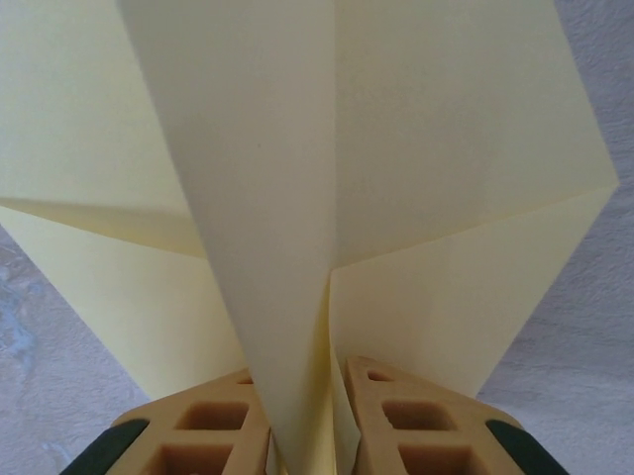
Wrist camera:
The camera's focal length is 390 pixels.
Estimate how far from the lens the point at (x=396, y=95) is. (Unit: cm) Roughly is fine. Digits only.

8

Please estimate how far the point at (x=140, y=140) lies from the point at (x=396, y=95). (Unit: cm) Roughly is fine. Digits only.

6

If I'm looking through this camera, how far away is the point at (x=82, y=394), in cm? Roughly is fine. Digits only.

11

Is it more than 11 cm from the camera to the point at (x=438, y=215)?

no

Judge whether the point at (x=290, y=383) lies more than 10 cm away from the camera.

no

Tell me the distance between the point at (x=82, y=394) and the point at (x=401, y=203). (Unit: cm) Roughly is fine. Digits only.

11

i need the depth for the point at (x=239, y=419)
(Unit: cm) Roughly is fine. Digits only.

7

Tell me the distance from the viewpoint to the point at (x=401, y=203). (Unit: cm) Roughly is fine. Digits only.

9

